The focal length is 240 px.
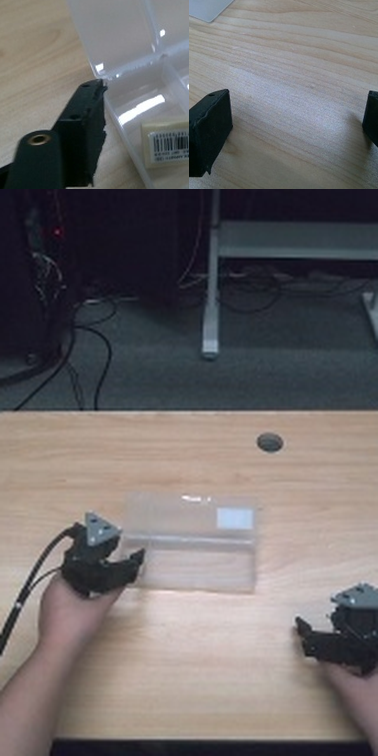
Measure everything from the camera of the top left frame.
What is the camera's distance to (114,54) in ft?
0.440

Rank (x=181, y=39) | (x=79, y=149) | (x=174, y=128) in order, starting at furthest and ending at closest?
(x=181, y=39), (x=174, y=128), (x=79, y=149)

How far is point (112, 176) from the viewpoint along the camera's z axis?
127 millimetres

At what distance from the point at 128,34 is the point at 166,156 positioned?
70mm

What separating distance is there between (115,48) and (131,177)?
0.230 feet

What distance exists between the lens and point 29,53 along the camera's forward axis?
0.177 meters

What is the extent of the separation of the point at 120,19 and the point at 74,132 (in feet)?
0.261

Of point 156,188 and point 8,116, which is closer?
point 156,188

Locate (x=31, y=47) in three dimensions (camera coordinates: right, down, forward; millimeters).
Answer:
(-45, -34, 180)

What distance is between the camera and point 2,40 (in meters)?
0.187

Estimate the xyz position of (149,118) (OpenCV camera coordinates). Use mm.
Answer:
(33, 14, 139)

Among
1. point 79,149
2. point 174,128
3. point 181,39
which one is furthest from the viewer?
point 181,39

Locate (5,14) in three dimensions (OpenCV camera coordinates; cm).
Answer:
(-7.1, -6.4, 20.1)

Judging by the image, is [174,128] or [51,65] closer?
[174,128]

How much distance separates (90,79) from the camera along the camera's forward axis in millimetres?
159

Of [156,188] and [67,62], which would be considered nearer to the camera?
[156,188]

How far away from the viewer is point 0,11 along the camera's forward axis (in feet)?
0.669

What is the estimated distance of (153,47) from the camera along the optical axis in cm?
13.8

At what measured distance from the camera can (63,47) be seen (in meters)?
0.176

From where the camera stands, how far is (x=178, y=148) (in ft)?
0.388

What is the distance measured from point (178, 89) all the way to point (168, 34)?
0.112 feet

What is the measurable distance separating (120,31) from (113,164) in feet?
0.240

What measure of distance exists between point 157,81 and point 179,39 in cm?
3.0
